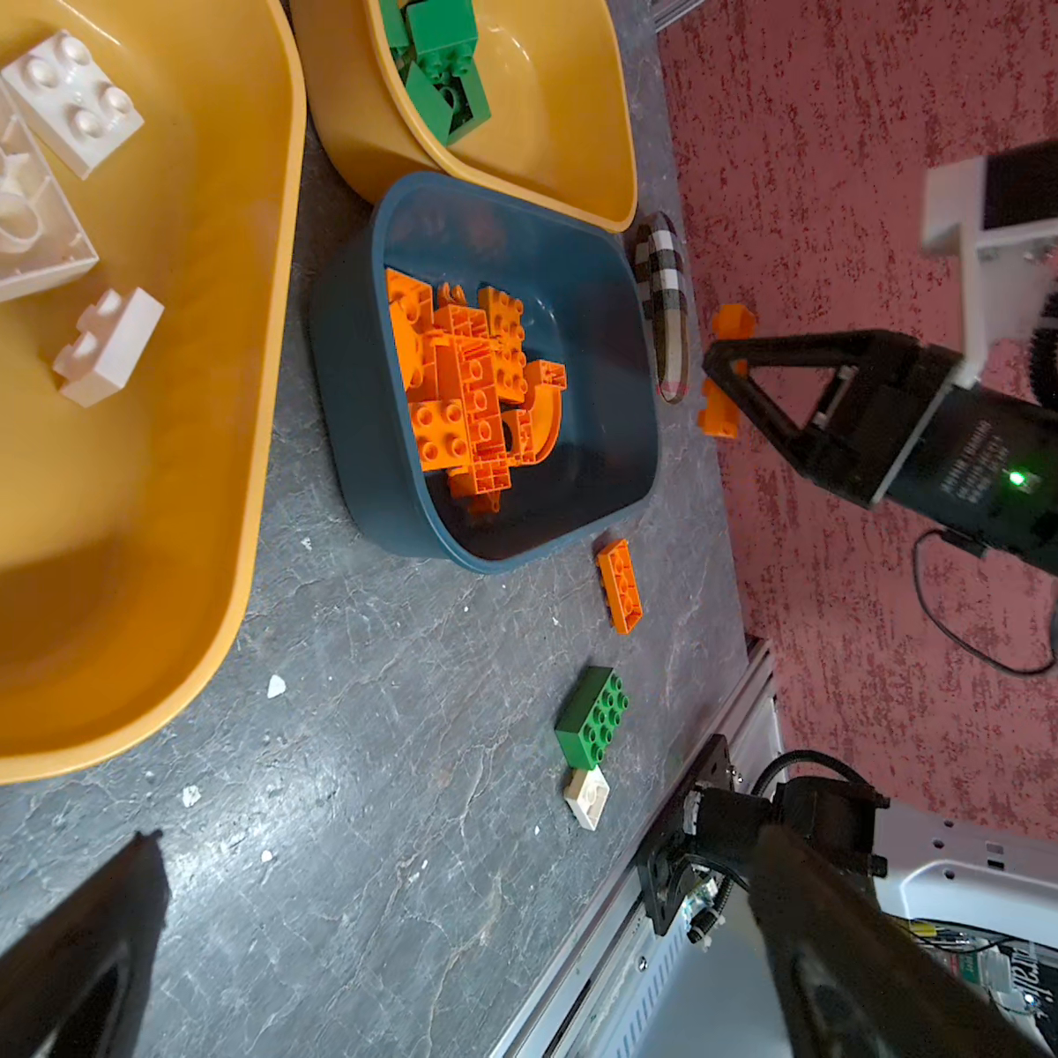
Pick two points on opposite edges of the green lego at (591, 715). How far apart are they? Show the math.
Physical size ≈ 6.8 cm
Edge pixels: (568, 763), (613, 671)
Size in the image = √((613 - 568)² + (763 - 671)²) = 102 px
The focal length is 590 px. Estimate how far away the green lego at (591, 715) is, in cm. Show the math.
Depth = focal length × physical size / size in the image = 590 × 6.8 / 102 = 39.3 cm
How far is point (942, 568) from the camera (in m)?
0.644
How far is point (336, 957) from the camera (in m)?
0.264
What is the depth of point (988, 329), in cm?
25.1
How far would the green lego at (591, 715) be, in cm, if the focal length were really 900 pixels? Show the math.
Depth = focal length × physical size / size in the image = 900 × 6.8 / 102 = 60.0 cm
